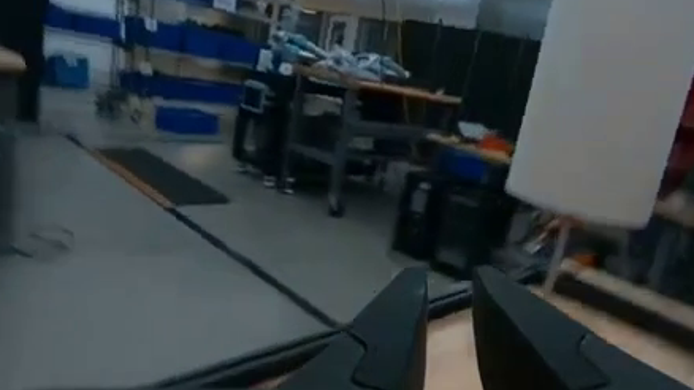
Estimate how far pixel (414, 170) lies from pixel (11, 330) in the physical scene. Use feet.
7.5
Depth to pixel (51, 355), please. Use feet.
5.8
Let me know the depth of pixel (13, 68). Use feet.
7.3
How far is it from pixel (32, 135) over to pixel (230, 370)? Use feet.
15.5
